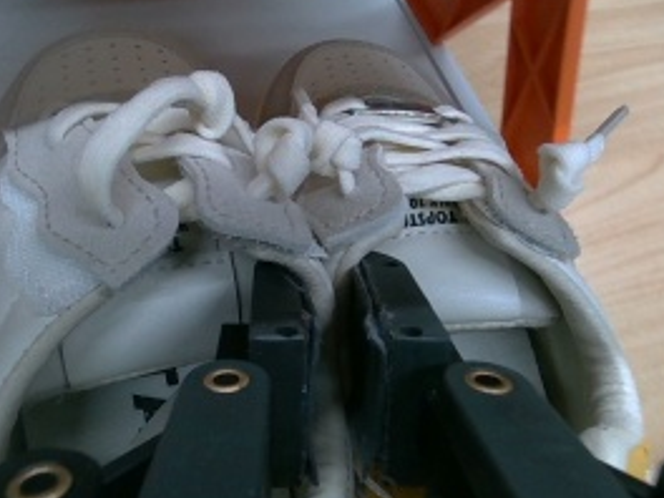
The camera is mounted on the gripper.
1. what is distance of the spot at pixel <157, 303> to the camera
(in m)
0.093 m
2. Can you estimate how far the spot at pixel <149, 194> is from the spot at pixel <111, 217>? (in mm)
8 mm
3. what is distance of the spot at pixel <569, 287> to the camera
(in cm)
10.2 cm
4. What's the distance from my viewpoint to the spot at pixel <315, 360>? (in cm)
9.0 cm
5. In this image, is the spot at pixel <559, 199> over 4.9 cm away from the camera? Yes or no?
yes
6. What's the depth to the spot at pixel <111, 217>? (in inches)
3.2 in
